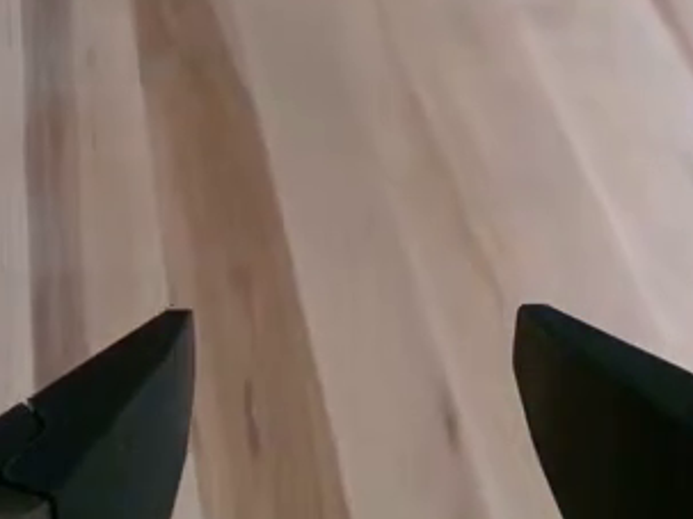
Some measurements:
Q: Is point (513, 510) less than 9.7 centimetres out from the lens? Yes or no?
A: No.
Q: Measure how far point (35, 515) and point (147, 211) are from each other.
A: Roughly 21.2 centimetres.
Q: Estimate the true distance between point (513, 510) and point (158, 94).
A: Roughly 19.5 centimetres.
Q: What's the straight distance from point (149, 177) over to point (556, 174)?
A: Roughly 16.7 centimetres.
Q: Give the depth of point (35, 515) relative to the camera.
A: Roughly 5.5 centimetres.
